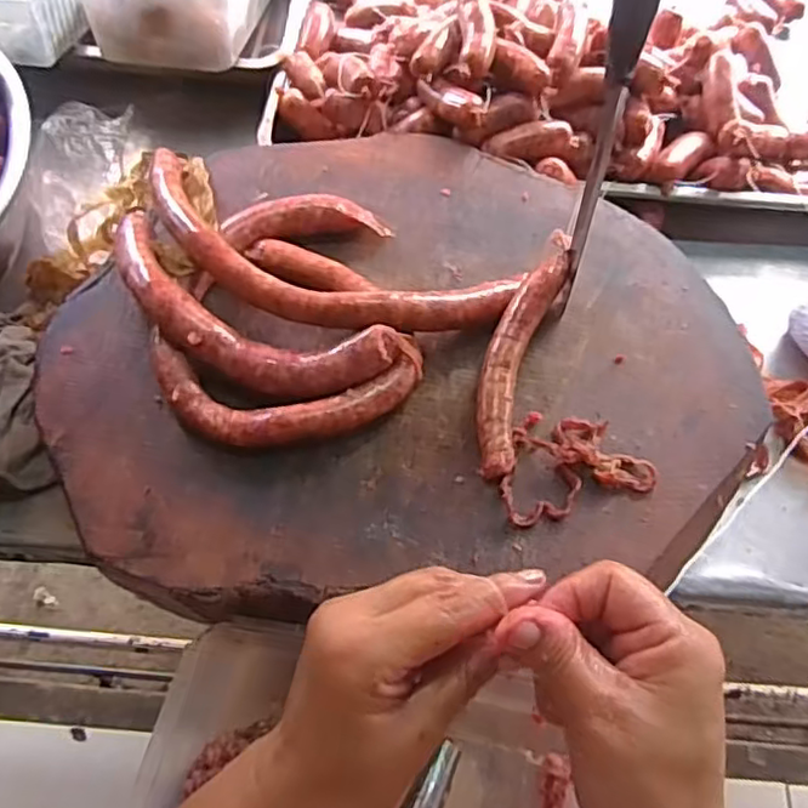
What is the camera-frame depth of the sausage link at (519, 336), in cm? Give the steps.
Opposite edges: (557, 230), (486, 480)
True span across the view ≈ 16.9 cm
Span in the image = √((557 − 486)² + (480 − 230)²) = 260 px
Focal length ≈ 740 px
Depth = focal length × true span ÷ span in the image = 740 × 16.9 ÷ 260 = 48.1 cm
